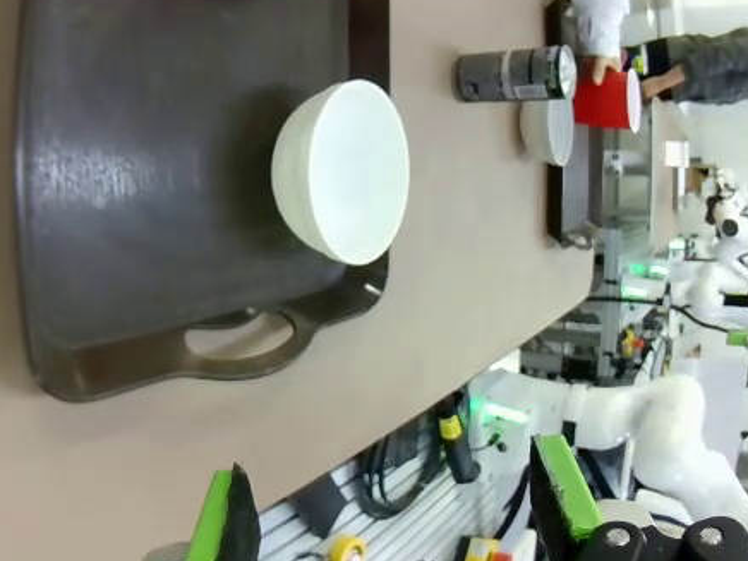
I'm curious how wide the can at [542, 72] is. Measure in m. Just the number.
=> 0.050
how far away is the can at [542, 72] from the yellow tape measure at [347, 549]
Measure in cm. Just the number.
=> 61.4
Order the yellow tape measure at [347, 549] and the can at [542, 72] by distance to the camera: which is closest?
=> can
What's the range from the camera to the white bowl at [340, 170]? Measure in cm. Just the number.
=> 36.1
